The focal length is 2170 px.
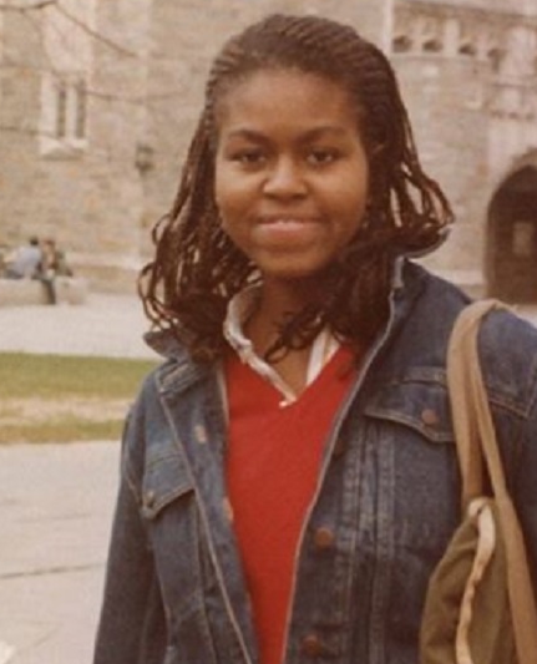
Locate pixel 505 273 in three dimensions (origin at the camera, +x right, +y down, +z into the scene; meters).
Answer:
(4.04, -1.00, 37.00)

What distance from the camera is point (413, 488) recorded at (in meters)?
1.85

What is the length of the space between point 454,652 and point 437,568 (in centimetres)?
7

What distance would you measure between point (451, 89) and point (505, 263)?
4984 mm

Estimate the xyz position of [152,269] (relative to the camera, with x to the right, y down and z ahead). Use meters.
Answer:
(-0.12, -0.06, 2.19)

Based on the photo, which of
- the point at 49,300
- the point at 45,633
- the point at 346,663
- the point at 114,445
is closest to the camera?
the point at 346,663

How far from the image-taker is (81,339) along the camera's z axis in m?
22.7

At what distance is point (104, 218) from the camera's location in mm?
32682

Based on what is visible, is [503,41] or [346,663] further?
[503,41]

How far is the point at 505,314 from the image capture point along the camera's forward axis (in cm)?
189

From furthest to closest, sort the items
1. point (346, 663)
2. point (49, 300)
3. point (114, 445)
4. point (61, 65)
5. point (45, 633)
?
1. point (61, 65)
2. point (49, 300)
3. point (114, 445)
4. point (45, 633)
5. point (346, 663)

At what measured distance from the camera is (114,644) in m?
2.09

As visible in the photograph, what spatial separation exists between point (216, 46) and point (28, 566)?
2479 cm

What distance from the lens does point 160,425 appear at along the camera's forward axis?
2012 millimetres

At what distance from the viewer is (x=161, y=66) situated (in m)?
32.6

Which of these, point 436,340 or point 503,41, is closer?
point 436,340

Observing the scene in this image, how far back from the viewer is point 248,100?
199cm

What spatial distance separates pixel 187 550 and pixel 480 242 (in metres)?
31.6

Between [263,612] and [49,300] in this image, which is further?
[49,300]

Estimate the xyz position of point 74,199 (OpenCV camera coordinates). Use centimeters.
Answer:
(-297, -202, 3314)

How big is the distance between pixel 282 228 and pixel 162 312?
20 cm

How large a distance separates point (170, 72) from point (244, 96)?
102 feet

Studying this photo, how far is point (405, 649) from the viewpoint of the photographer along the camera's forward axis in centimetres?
185
